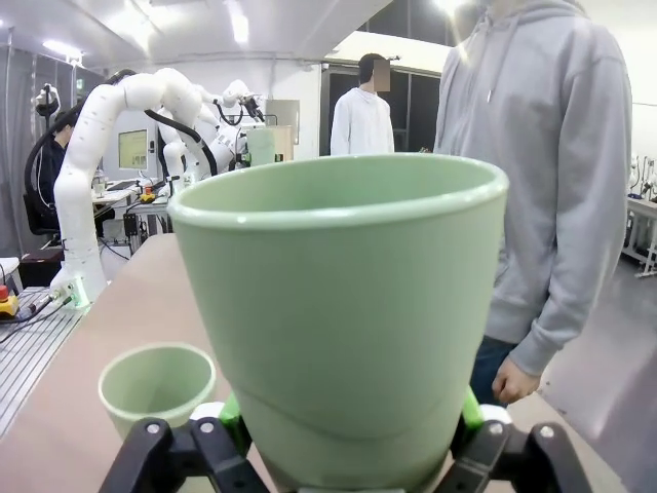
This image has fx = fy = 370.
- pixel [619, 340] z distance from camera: 2.05 m
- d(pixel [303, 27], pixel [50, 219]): 3.82 m
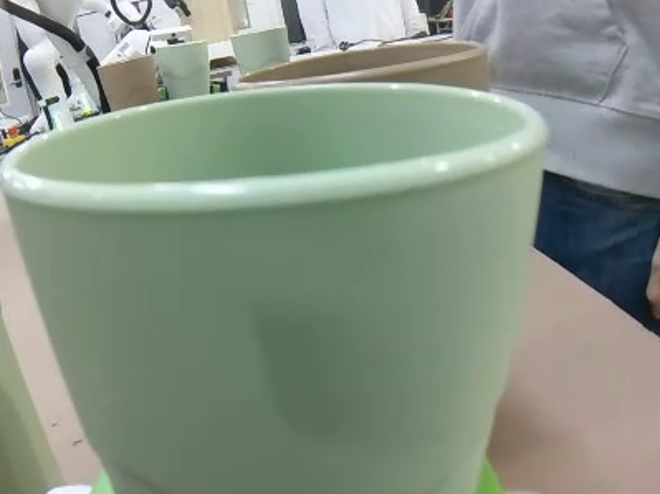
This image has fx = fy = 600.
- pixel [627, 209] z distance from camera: 0.53 m
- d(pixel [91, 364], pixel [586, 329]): 0.30 m
